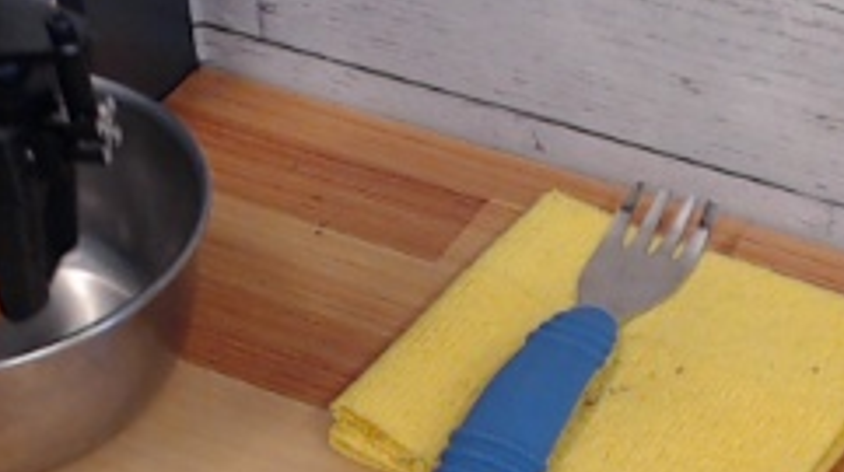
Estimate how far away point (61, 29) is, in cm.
41.5
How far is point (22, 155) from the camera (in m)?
0.423
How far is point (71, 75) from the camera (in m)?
0.420
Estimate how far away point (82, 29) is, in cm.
41.5
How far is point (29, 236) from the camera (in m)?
0.438
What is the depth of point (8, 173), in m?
0.425
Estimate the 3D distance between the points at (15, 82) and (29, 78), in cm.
0.3
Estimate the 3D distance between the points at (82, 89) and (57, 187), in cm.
3.9
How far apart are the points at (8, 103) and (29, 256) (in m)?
0.034
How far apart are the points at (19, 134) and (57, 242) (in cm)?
5.0
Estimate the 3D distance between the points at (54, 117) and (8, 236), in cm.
2.8
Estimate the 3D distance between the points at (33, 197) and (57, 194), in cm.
2.9
